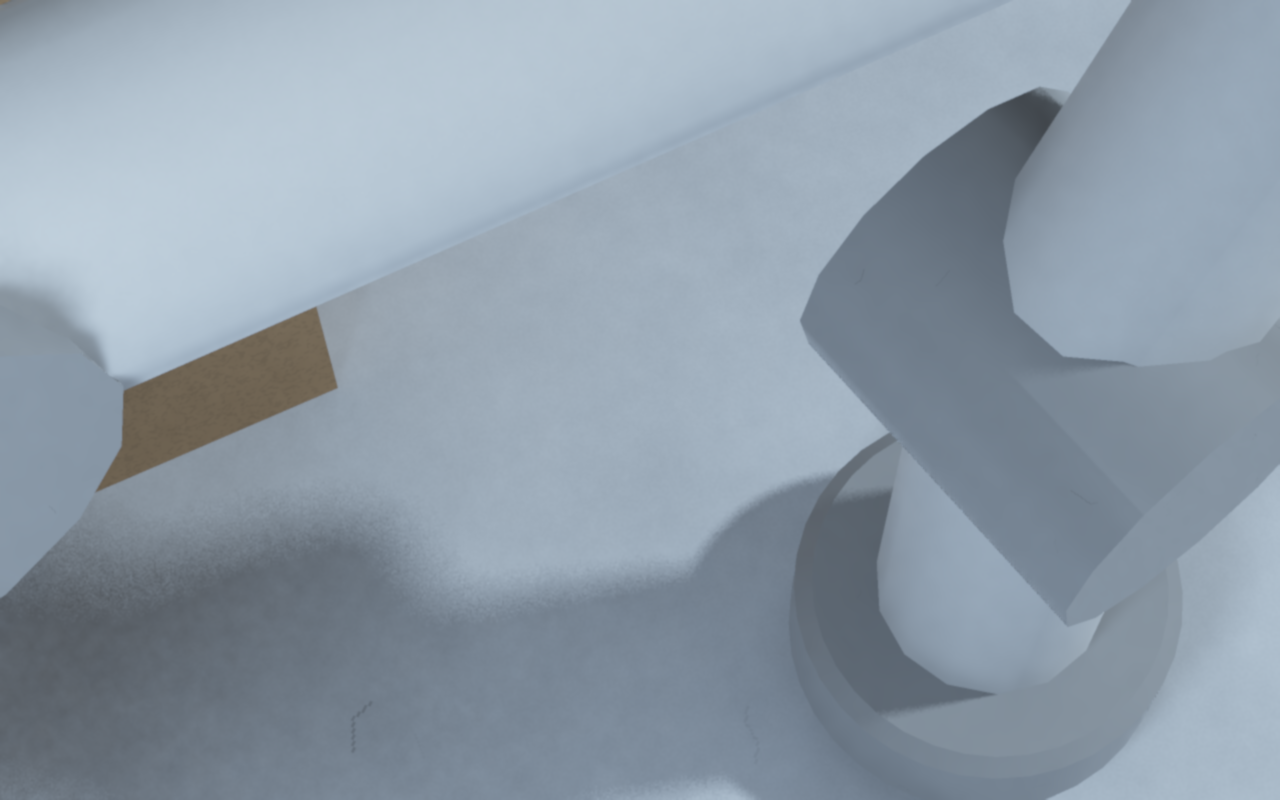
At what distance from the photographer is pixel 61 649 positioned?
66.5cm

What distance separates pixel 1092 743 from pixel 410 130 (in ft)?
1.073

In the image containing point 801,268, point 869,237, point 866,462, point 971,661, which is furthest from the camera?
point 801,268

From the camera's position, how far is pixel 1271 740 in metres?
0.654

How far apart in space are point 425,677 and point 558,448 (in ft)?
0.225

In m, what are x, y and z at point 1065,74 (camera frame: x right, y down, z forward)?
(0.115, -0.088, 0.729)

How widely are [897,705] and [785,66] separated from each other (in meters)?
0.291

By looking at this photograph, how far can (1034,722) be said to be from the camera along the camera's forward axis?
620 millimetres

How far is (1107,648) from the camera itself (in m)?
0.627

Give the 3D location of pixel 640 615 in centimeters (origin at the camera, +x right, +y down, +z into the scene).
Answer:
(0.0, 5.3, 66.8)

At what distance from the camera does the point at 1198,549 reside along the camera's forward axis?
2.211 ft

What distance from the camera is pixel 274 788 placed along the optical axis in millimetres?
650

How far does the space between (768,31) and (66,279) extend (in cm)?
9.6

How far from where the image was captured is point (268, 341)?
0.652 metres

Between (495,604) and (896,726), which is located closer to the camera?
(896,726)

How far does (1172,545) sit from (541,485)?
0.207 meters

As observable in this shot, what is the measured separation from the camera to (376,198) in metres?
0.347

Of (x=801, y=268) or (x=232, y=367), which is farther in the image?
(x=801, y=268)

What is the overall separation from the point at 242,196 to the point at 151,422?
0.328 metres

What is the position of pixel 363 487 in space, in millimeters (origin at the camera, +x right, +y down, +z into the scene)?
(-70, 22, 682)

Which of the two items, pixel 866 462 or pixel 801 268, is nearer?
pixel 866 462

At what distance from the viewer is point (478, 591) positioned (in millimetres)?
670

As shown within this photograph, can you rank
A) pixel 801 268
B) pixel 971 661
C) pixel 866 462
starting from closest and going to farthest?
pixel 971 661, pixel 866 462, pixel 801 268
